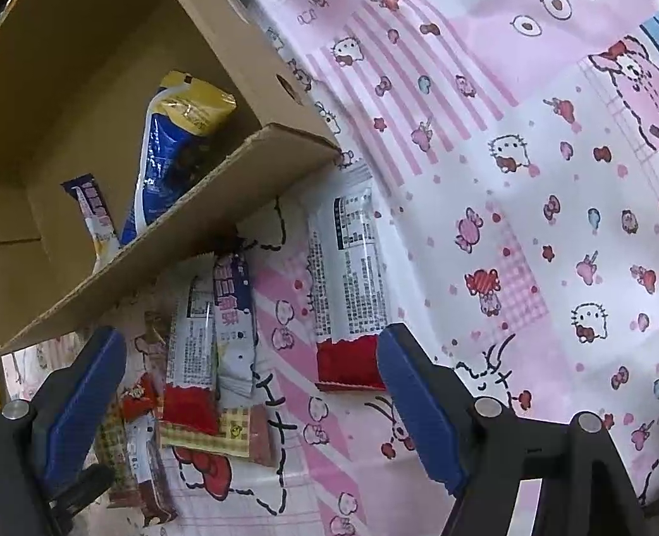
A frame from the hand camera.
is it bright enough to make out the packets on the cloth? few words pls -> Yes, bright enough
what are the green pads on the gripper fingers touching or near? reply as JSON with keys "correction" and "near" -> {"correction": "the pads are blue, not green", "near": "packets on the printed cloth"}
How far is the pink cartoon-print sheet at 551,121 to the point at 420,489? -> 174mm
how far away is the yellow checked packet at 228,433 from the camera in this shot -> 202mm
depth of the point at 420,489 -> 162mm
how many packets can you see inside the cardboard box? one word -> Two
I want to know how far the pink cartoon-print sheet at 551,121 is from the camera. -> 144mm
